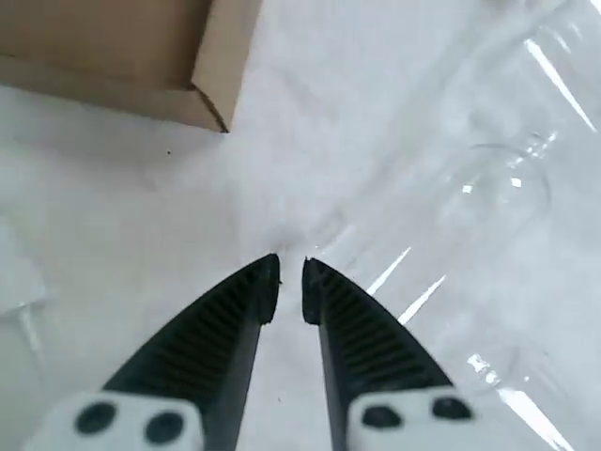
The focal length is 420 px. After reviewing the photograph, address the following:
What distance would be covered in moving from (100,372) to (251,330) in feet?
0.375

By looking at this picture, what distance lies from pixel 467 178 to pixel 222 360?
0.140 metres

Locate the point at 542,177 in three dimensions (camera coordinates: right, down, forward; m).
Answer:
(0.103, -0.022, 0.188)

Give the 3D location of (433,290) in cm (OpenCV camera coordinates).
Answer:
(5.5, 2.9, 18.6)

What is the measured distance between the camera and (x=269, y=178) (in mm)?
189

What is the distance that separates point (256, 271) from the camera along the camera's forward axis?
0.131 metres

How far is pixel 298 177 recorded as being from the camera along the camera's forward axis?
189 millimetres

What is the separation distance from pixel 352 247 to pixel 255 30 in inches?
4.20

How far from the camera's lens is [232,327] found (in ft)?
0.346

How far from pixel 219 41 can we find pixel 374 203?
0.297 feet

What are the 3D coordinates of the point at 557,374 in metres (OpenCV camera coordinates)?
(0.108, 0.065, 0.184)

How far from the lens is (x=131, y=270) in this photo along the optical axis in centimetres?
18.9

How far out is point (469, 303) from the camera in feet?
0.610

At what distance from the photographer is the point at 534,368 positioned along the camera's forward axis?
185 millimetres

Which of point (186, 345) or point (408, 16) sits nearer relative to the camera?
point (186, 345)

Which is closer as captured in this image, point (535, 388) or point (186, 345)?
point (186, 345)

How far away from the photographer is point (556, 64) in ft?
0.626

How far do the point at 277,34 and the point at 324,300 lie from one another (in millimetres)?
131

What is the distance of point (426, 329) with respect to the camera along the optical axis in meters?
0.186

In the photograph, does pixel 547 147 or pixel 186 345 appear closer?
pixel 186 345

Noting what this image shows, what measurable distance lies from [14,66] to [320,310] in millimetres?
143
